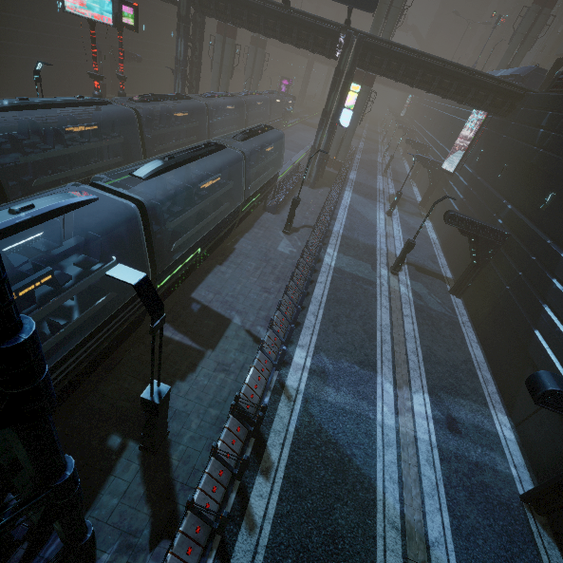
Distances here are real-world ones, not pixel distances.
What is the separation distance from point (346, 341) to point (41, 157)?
1492 centimetres

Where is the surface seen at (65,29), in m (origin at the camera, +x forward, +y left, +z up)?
(28.50, 20.26, 23.64)

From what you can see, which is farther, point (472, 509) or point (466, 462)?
point (466, 462)

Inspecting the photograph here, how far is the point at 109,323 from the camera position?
357 inches

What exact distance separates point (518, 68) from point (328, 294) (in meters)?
28.0

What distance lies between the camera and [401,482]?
9.46 m

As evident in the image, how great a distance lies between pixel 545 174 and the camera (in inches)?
624

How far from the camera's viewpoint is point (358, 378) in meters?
12.2

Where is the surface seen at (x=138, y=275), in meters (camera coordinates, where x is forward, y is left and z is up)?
(5.36, 2.48, 0.11)

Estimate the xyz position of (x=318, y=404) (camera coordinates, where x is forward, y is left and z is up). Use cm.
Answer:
(1082, -132, -434)

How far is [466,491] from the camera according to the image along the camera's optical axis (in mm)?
9736

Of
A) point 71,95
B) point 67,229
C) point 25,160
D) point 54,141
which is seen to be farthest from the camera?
point 71,95

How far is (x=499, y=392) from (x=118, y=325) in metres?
15.9

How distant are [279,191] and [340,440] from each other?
20582 mm

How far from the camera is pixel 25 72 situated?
2704cm

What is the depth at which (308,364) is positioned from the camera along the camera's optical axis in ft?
39.7

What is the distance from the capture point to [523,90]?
21.8 metres

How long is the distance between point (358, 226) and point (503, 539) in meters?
19.7

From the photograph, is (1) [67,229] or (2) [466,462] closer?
(2) [466,462]

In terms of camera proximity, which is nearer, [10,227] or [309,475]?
[10,227]

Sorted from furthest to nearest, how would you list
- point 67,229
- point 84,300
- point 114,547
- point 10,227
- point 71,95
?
point 71,95
point 67,229
point 84,300
point 114,547
point 10,227

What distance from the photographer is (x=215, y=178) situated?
1279 cm

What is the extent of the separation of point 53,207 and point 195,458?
7.29 meters
